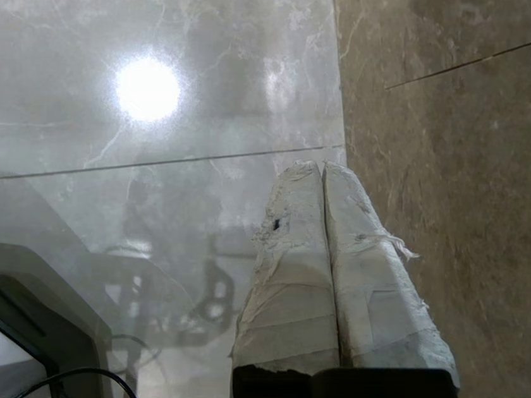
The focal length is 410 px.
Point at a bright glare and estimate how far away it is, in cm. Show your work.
Pixel: (146, 79)
Opposite edges: (138, 60), (157, 119)
Apparent span = √((157 − 138)² + (119 − 60)²) = 62 px
True span ≈ 8.9 cm
Depth = focal length × true span ÷ apparent span = 410 × 8.9 ÷ 62 = 58.9 cm
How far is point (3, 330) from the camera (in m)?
0.399
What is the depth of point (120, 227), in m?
0.614
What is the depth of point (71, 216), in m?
0.596
